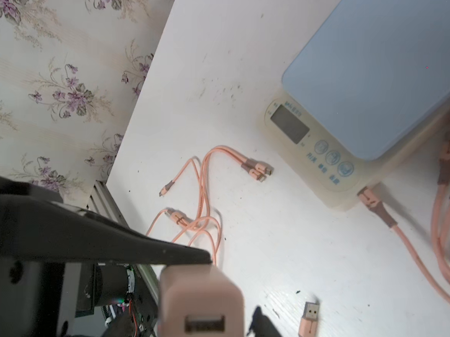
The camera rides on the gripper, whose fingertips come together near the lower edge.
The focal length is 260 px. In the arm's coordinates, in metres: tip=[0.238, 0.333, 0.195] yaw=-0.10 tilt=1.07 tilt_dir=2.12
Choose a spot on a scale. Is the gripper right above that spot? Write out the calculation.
Scale: pixel (428, 18)
Going straight down, the gripper lands at: (357, 299)
Offset right in the image ≈ 0.087 m
Offset up in the image ≈ 0.182 m
Image right, in the arm's axes = (cos(yaw), sin(yaw)) = (cos(-0.10), sin(-0.10)) = (0.995, -0.100)
Image up, in the arm's axes = (-sin(yaw), cos(yaw)) = (0.100, 0.995)
Move = offset right × image right + offset up × image up = 0.087 × (0.995, -0.100) + 0.182 × (0.100, 0.995) = (0.105, 0.172) m
New position = tip + move = (0.238, 0.333) + (0.105, 0.172) = (0.343, 0.505) m
Length of the move = √(0.105² + 0.172²) = 0.202 m
Lined up (within 0.02 m)? 0.202 ≥ 0.02, so no
